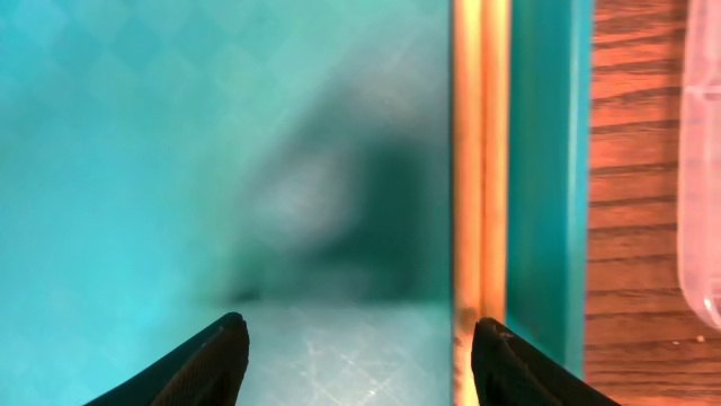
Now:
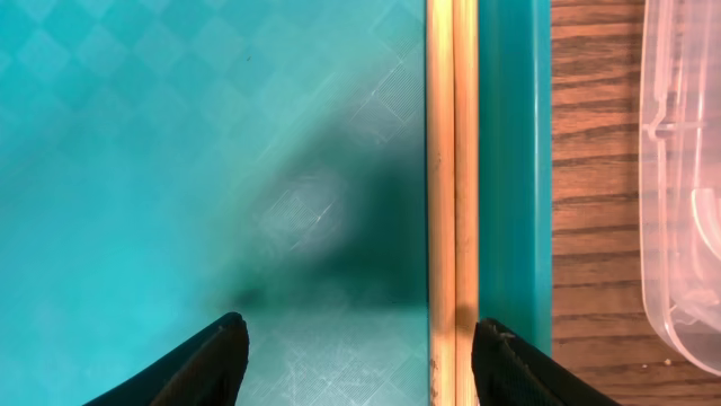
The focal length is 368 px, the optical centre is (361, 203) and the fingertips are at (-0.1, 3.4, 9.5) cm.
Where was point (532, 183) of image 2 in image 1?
[567, 151]
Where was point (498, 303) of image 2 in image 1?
[525, 280]
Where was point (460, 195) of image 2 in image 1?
[487, 164]
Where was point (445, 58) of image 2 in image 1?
[474, 15]
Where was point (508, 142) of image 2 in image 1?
[540, 107]
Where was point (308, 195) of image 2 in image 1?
[313, 174]
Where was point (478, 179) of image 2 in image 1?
[506, 148]
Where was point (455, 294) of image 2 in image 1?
[481, 269]
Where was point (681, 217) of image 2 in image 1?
out of view
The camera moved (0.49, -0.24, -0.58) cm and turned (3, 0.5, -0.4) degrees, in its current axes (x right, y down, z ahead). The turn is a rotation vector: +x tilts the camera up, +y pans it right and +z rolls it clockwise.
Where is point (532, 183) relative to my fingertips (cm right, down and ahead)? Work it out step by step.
In image 1: (567, 151)
Lens distortion: small
Corrected for the turn = (567, 151) rotated by (-3, -0.5, 0.4) degrees = (562, 172)
Shift in x = 562 - 532 = 30 px
Pixels from centre = 562 - 361 = 201 px
Depth = (focal length × move right - pixels from centre × move ahead) / shift = (368 × 0.49 - 201 × (-0.58)) / 30 = (180.32 - (-116.58)) / 30 = 296.9 / 30 = 9.9 cm
Right of the camera = (x - centre x) × depth / focal length = (532 - 361) × 9.9 / 368 = 4.6 cm
Down from the camera = (y - centre y) × depth / focal length = (183 - 203) × 9.9 / 368 = -0.5 cm
Offset = (right, down, depth) - fingertips = (4.6, -0.5, 9.9) - (-0.1, 3.4, 9.5) = (4.7, -3.9, 0.4) cm
Between the fingers? no
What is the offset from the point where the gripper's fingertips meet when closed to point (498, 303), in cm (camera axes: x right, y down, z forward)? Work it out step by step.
In image 1: (525, 280)
Lens distortion: small
Corrected for the turn = (525, 280) rotated by (-3, -0.5, 0.4) degrees = (523, 301)
Shift in x = 523 - 498 = 25 px
Pixels from centre = 523 - 361 = 162 px
Depth = (focal length × move right - pixels from centre × move ahead) / shift = (368 × 0.49 - 162 × (-0.58)) / 25 = (180.32 - (-93.96)) / 25 = 274.28 / 25 = 11.0 cm
Right of the camera = (x - centre x) × depth / focal length = (498 - 361) × 11.0 / 368 = 4.1 cm
Down from the camera = (y - centre y) × depth / focal length = (303 - 203) × 11.0 / 368 = 3.0 cm
Offset = (right, down, depth) - fingertips = (4.1, 3.0, 11.0) - (-0.1, 3.4, 9.5) = (4.2, -0.4, 1.5) cm
Between the fingers? maybe
